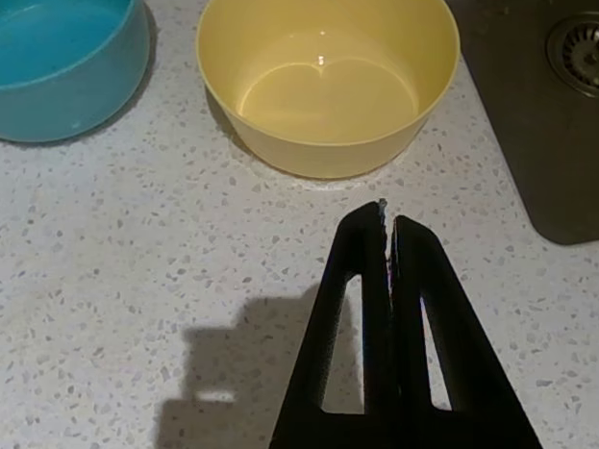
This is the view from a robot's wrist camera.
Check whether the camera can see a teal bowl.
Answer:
Yep
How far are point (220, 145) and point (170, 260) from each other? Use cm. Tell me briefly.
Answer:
Somewhere around 6.8 cm.
